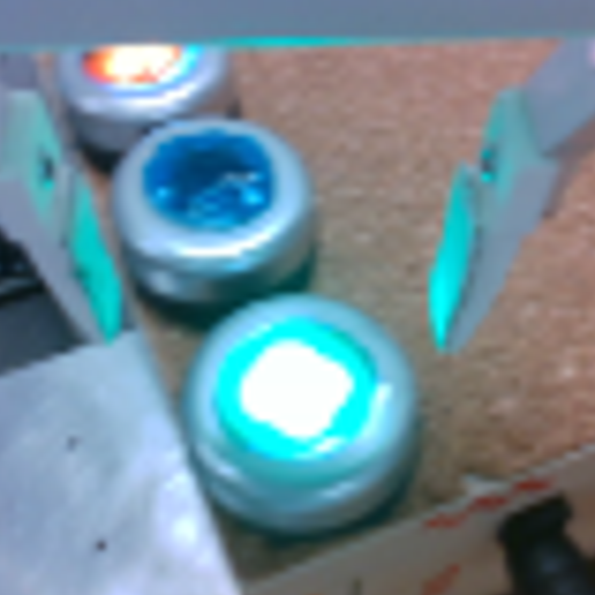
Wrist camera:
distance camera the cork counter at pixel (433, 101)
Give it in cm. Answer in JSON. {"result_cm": 33.0}
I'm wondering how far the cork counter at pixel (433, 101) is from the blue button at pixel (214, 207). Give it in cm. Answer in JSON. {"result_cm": 12.3}
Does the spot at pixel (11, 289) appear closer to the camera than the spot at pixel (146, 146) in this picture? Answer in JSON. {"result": false}
